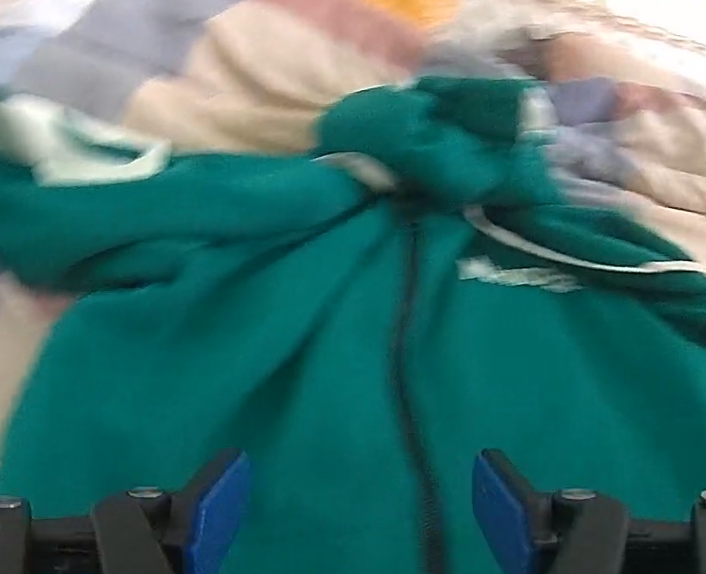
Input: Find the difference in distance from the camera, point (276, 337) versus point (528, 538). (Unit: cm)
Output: 34.1 centimeters.
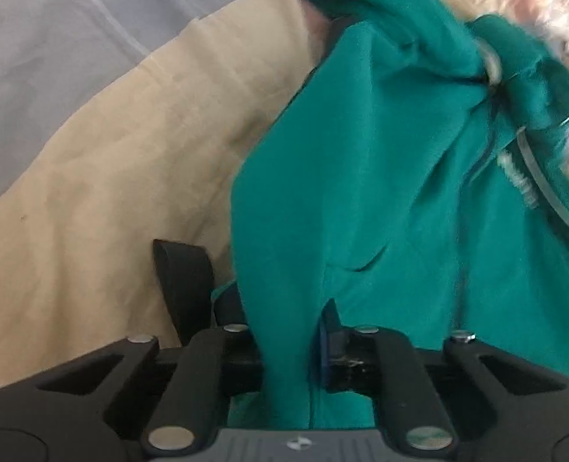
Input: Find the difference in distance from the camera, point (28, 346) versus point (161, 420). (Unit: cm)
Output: 11.2 centimeters.
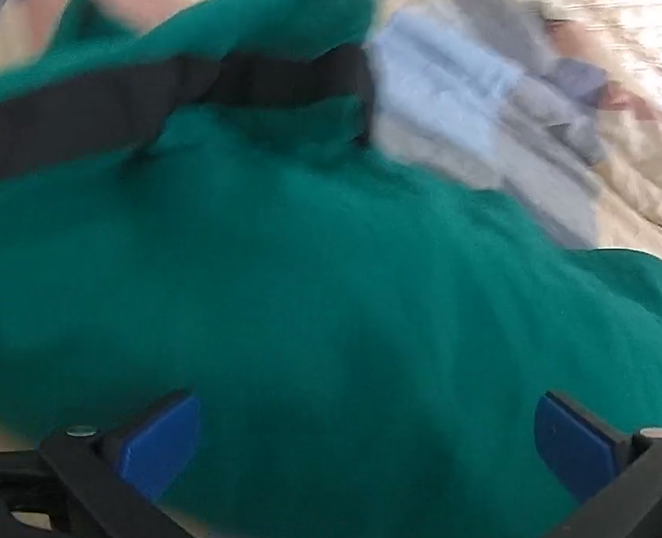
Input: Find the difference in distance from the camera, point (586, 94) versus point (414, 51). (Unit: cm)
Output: 13.2 centimeters.
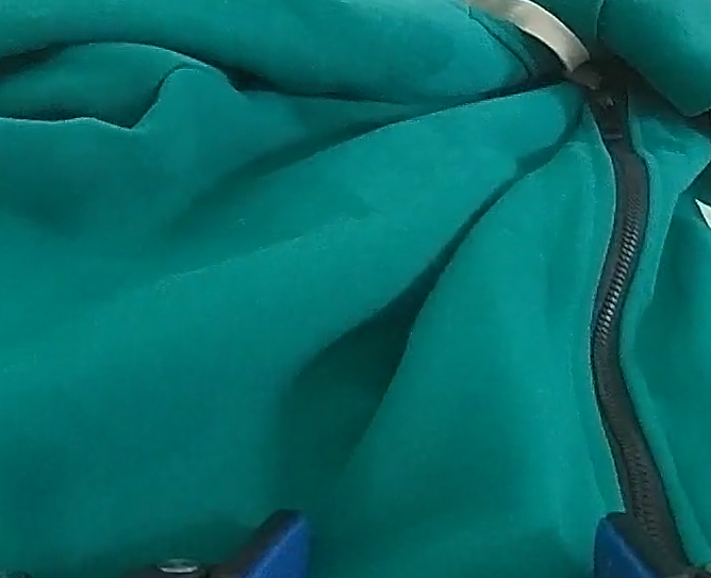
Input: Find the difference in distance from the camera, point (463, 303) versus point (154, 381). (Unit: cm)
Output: 5.0 centimeters.
